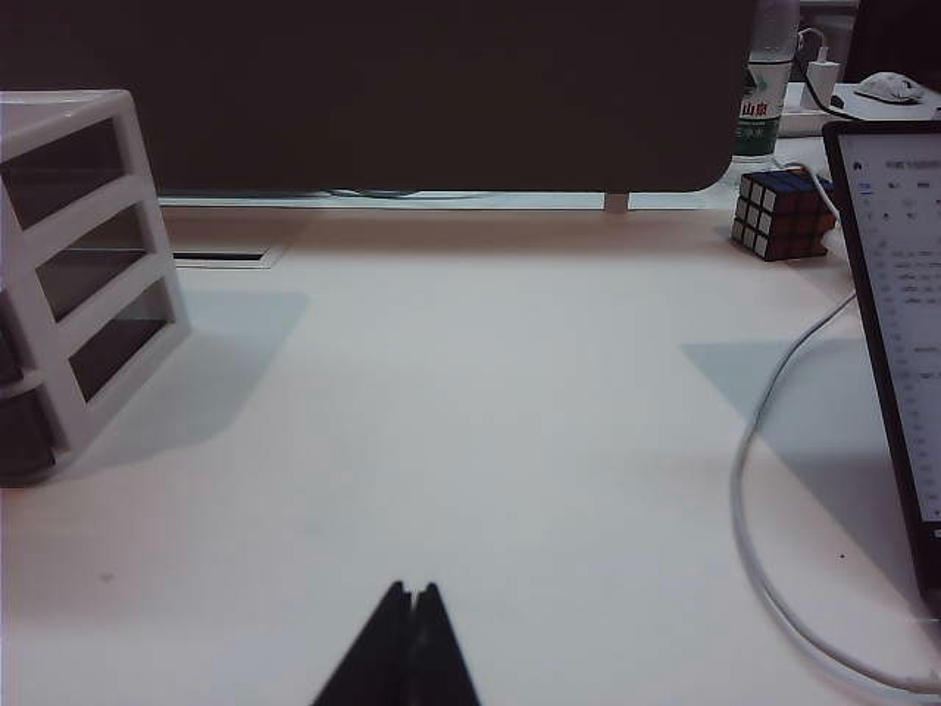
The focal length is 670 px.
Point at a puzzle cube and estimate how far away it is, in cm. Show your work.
Pixel: (778, 216)
Opposite edges: (780, 171), (785, 259)
Apparent size = √((785 − 780)² + (259 − 171)²) = 88 px
Actual size ≈ 7.6 cm
Depth = focal length × actual size ÷ apparent size = 670 × 7.6 ÷ 88 = 57.9 cm
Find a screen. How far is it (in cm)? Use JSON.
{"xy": [897, 311], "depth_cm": 29.4}
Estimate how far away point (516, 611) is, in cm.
27.4
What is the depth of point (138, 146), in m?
0.397
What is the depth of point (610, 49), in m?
0.567
